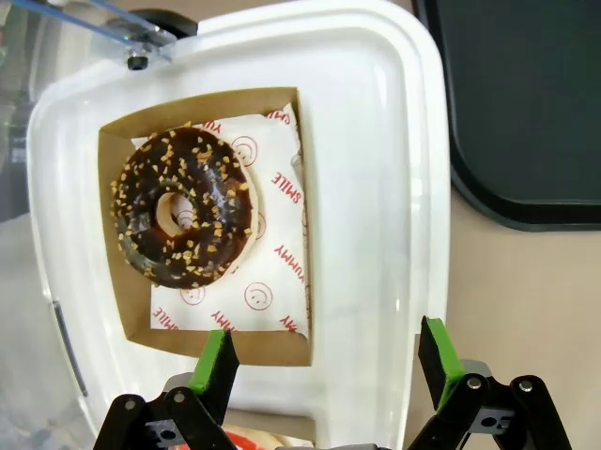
Depth of pixel column 290, row 391 from the viewer? Give it in cm. -> From the viewpoint of this photo, pixel column 290, row 391 is 21.6 cm away.
Depth of pixel column 528, row 176 from the viewer? Give it in cm. -> From the viewpoint of this photo, pixel column 528, row 176 is 16.5 cm away.
Depth of the donut located at column 183, row 214 from the viewer? Give it in cm. -> From the viewpoint of this photo, the donut located at column 183, row 214 is 19.3 cm away.
Depth of pixel column 115, row 209 from the viewer? Give it in cm. -> From the viewpoint of this photo, pixel column 115, row 209 is 18.2 cm away.
Depth of pixel column 355, row 360 from the viewer? Give it in cm. -> From the viewpoint of this photo, pixel column 355, row 360 is 20.2 cm away.
